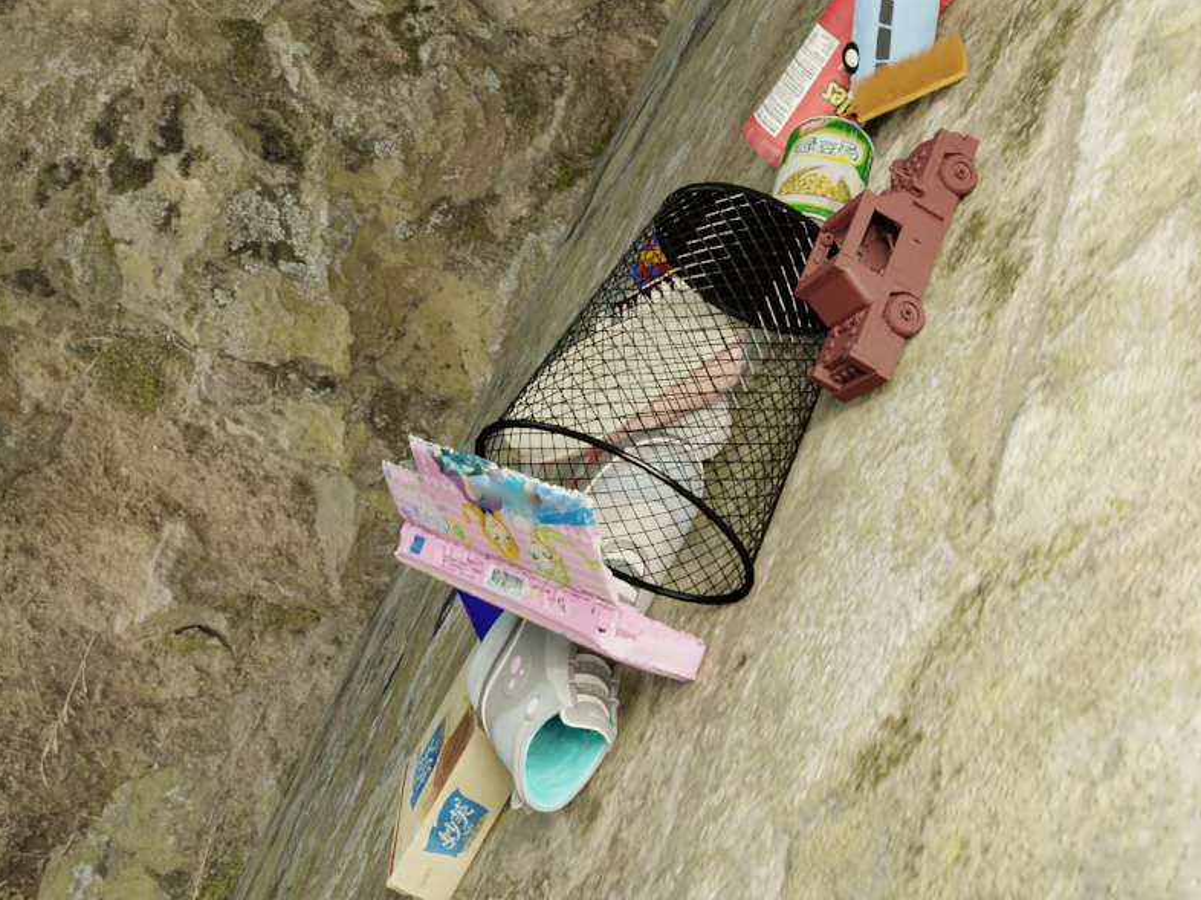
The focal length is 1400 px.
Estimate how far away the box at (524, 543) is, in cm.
87.1
